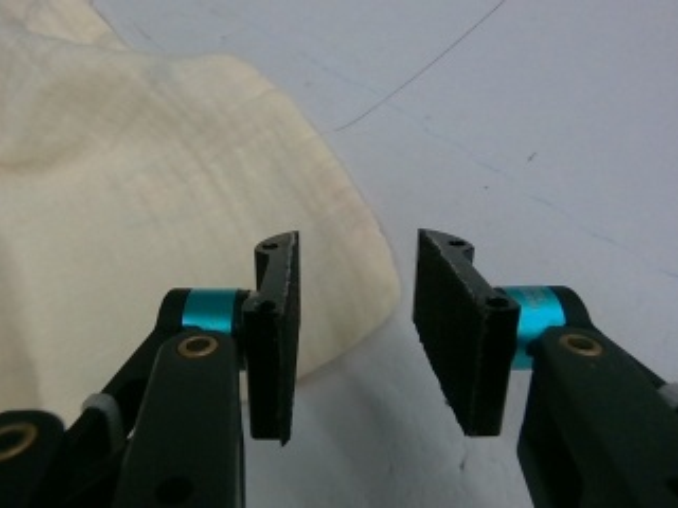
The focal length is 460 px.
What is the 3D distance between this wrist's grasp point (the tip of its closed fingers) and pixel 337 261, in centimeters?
2.9

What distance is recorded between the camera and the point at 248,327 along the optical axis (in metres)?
0.07

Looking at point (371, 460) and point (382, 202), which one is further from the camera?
point (382, 202)

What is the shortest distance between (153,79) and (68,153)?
0.140ft

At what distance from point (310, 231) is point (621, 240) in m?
0.09

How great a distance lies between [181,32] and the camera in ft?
0.64

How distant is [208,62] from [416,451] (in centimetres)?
15.7

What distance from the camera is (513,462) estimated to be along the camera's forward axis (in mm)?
113

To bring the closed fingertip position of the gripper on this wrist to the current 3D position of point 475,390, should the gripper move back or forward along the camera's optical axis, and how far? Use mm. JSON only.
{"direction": "back", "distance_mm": 36}

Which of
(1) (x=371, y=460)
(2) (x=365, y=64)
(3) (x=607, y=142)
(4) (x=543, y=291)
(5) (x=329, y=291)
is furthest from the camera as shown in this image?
(2) (x=365, y=64)

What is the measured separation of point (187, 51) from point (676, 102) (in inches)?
7.22

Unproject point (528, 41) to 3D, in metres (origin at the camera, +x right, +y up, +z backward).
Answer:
(0.073, 0.082, -0.182)

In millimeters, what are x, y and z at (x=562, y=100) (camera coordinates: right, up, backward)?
(78, 54, -166)

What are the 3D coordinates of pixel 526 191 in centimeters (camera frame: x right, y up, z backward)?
(5.9, 2.0, -14.9)

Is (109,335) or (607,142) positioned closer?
(109,335)

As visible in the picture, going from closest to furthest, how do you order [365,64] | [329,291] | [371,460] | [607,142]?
[371,460] → [329,291] → [607,142] → [365,64]

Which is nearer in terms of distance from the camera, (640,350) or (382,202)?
(640,350)

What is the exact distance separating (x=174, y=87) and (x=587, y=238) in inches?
5.91

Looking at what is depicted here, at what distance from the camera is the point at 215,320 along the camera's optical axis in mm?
78

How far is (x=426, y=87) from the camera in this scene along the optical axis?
6.83 inches

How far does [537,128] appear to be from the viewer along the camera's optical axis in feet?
0.53

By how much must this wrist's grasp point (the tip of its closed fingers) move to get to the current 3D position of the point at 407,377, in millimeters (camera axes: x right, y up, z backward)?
(16, -24, -11)

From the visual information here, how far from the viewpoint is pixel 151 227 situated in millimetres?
151

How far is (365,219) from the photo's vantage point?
0.481 ft

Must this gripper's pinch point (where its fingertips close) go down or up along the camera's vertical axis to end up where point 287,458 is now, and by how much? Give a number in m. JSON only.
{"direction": "down", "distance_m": 0.043}

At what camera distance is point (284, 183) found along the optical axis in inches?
6.10

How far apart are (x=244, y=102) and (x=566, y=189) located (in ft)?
0.37
